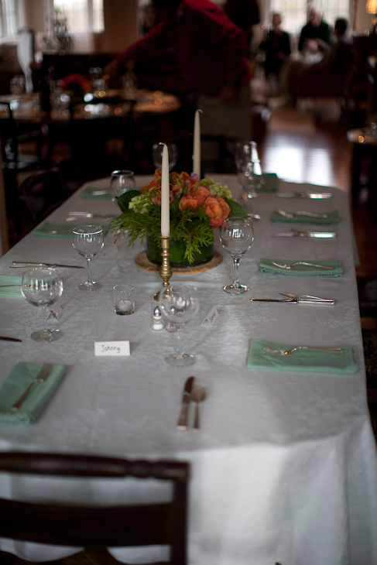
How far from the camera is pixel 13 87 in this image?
16.7 feet

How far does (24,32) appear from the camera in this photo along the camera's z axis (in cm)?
880

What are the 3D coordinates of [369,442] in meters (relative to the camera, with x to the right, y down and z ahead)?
(0.34, 0.30, 1.10)

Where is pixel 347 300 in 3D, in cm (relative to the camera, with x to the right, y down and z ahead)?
(44, 5, 160)

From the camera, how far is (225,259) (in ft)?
6.39

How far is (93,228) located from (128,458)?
2.86ft

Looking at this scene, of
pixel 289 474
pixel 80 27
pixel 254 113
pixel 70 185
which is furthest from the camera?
pixel 80 27

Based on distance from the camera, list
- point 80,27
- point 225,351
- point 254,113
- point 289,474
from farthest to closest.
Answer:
point 80,27
point 254,113
point 225,351
point 289,474

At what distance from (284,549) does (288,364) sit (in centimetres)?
37

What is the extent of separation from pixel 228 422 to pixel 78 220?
1428 mm

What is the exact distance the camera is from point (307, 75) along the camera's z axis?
10.8 metres

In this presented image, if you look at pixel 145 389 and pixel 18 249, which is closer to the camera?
pixel 145 389

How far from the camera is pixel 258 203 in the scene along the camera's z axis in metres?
2.58

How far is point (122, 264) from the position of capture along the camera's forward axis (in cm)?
191

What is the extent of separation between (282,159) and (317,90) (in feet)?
15.7

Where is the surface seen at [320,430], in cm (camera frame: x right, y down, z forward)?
(24, 27, 106)

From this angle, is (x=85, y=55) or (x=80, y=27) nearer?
(x=85, y=55)

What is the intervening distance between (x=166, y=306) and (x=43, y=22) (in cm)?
1236

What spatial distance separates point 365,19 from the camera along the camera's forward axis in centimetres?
1298

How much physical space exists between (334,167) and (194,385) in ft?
18.5

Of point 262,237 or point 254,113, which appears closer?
point 262,237

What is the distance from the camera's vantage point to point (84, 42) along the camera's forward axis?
1243 cm

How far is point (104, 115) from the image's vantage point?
14.3 ft
